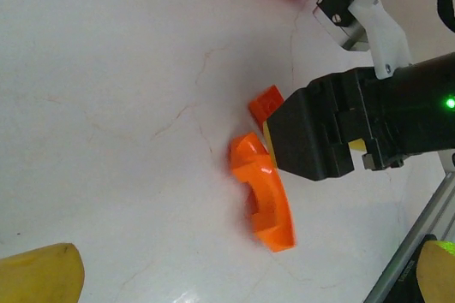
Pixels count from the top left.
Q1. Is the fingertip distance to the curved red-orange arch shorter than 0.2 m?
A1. yes

